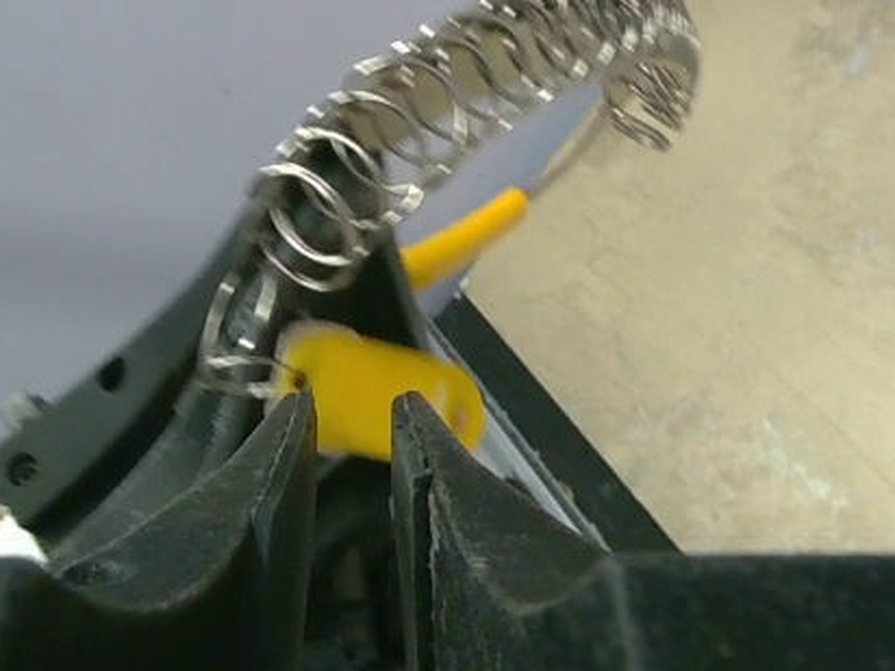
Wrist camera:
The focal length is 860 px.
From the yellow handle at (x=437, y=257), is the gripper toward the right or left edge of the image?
left
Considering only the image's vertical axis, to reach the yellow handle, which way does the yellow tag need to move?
up
